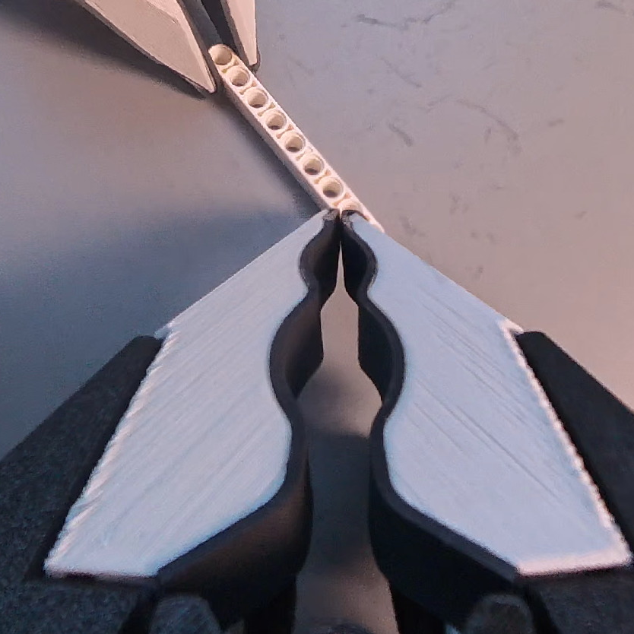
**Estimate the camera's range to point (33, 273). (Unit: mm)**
158 mm, roughly.

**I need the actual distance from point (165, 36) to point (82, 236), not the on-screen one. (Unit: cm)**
Around 5.5 cm, point to point.

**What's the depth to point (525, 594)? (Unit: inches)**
Estimated at 2.5 in.

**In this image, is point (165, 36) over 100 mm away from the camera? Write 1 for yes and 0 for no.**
1

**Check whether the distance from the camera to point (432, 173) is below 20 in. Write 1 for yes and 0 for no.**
1

